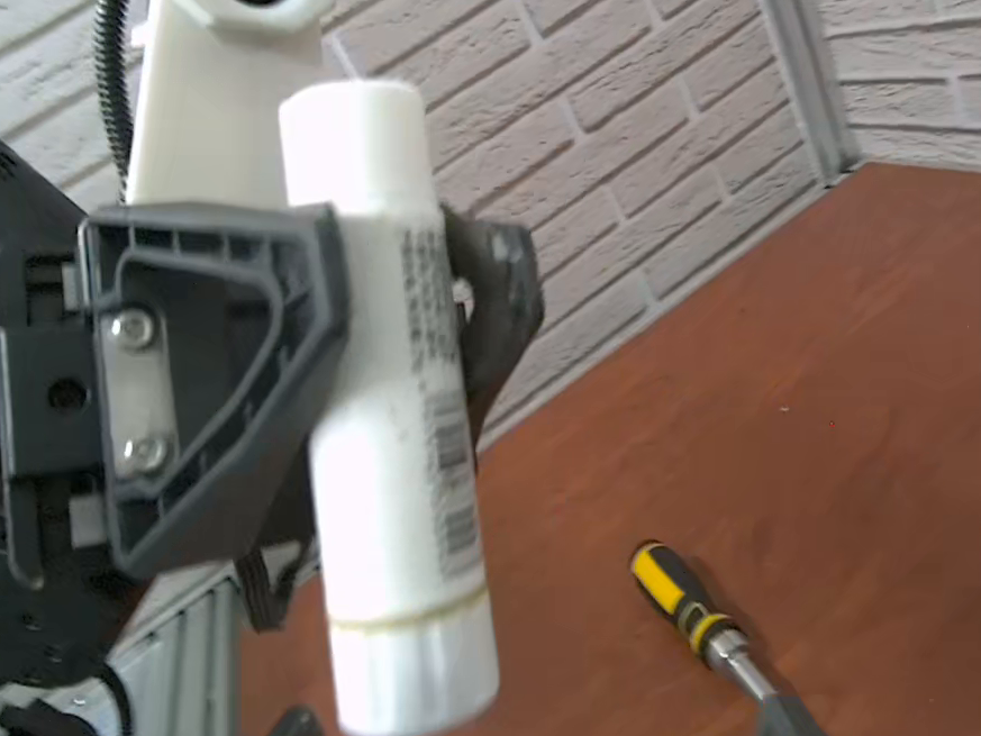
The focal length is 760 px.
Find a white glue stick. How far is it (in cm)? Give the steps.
Location: (415, 660)
Edge pixels: (322, 417), (464, 401)
Span in the image = √((464 − 322)² + (417 − 401)²) = 143 px
Physical span ≈ 2.1 cm
Depth = focal length × physical span / span in the image = 760 × 2.1 / 143 = 11.2 cm
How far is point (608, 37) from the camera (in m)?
0.71
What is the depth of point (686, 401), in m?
0.59
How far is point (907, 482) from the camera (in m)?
0.42
